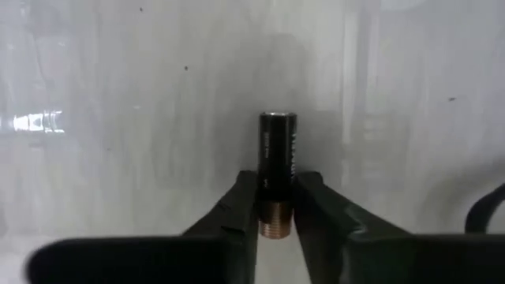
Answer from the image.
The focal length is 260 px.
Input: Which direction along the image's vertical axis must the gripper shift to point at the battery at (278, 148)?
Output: Up.
